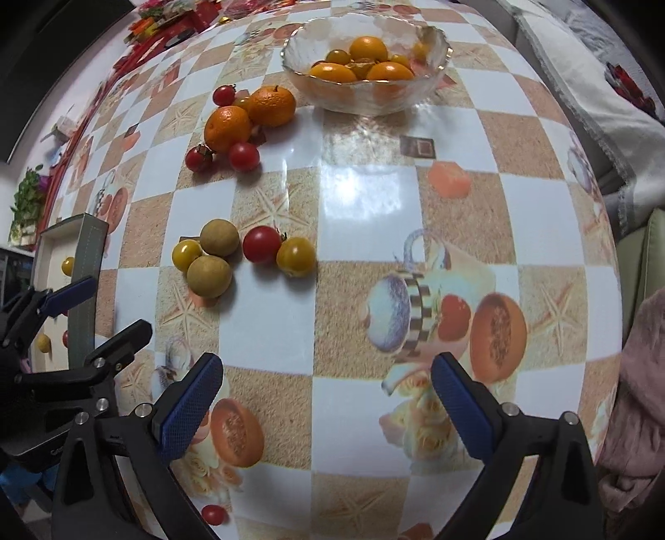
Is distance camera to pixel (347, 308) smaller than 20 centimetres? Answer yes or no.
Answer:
Yes.
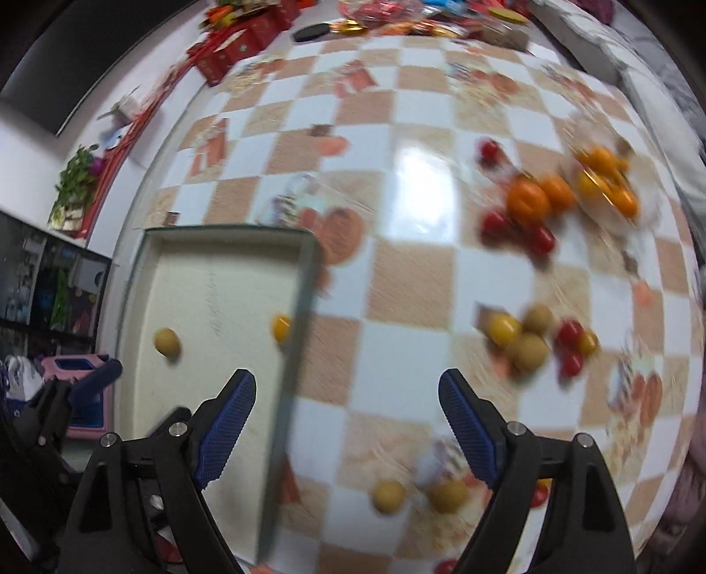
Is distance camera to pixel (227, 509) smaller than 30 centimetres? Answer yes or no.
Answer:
Yes.
